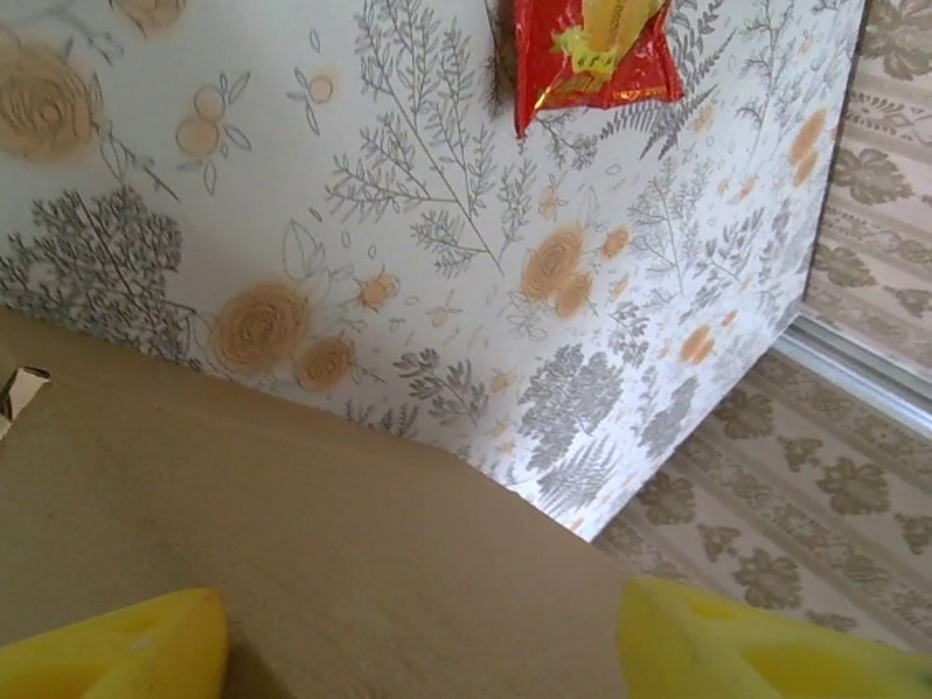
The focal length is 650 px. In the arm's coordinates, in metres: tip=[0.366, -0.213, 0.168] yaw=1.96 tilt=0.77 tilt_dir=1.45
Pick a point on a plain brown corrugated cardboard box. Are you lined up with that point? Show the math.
Plain brown corrugated cardboard box: at (424, 627)
Going straight down, the gripper lands at: (63, 211)
Offset right in the image ~ 0.011 m
Offset up in the image ~ -0.044 m
Image right, in the arm's axes = (cos(yaw), sin(yaw)) = (cos(1.96), sin(1.96)) = (-0.379, 0.925)
Image up, in the arm's axes = (-sin(yaw), cos(yaw)) = (-0.925, -0.379)
Move = offset right * image right + offset up * image up = 0.011 * (-0.379, 0.925) + (-0.044) * (-0.925, -0.379) = (0.037, 0.027) m
Target = tip + move = (0.366, -0.213) + (0.037, 0.027) = (0.403, -0.186) m
Distance to move = sqrt(0.037**2 + 0.027**2) = 0.046 m
Lined up (within 0.02 m)? 0.046 >= 0.02, so no
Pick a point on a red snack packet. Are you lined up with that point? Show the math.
Red snack packet: at (593, 45)
Going straight down, the gripper lands at: (63, 211)
Offset right in the image ~ 0.183 m
Offset up in the image ~ 0.009 m
Image right, in the arm's axes = (cos(yaw), sin(yaw)) = (cos(1.96), sin(1.96)) = (-0.379, 0.925)
Image up, in the arm's axes = (-sin(yaw), cos(yaw)) = (-0.925, -0.379)
Move = offset right * image right + offset up * image up = 0.183 * (-0.379, 0.925) + 0.009 * (-0.925, -0.379) = (-0.078, 0.166) m
Target = tip + move = (0.366, -0.213) + (-0.078, 0.166) = (0.288, -0.047) m
Distance to move = sqrt((-0.078)**2 + 0.166**2) = 0.183 m
Lined up (within 0.02 m)? 0.183 >= 0.02, so no
